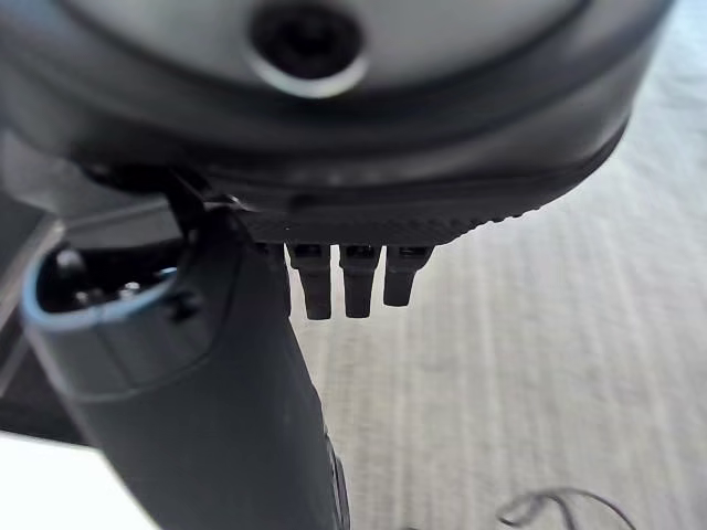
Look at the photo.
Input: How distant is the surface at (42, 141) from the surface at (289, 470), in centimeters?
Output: Approximately 7.6cm.
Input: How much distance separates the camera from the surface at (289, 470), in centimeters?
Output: Around 7.6cm.
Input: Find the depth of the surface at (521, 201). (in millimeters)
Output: Somewhere near 62mm.
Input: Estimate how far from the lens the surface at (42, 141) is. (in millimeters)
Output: I'd estimate 47mm.
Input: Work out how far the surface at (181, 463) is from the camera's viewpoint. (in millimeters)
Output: The camera is 58mm from the surface at (181, 463).
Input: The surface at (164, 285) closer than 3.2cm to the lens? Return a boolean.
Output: false
